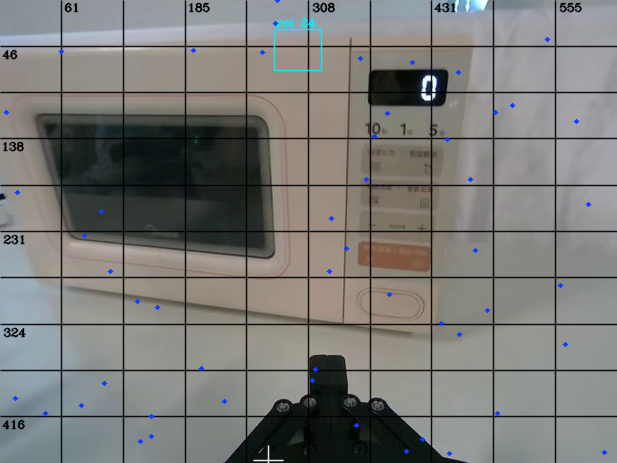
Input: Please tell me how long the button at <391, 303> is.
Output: about 5.7 cm
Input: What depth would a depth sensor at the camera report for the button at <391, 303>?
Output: about 32.8 cm
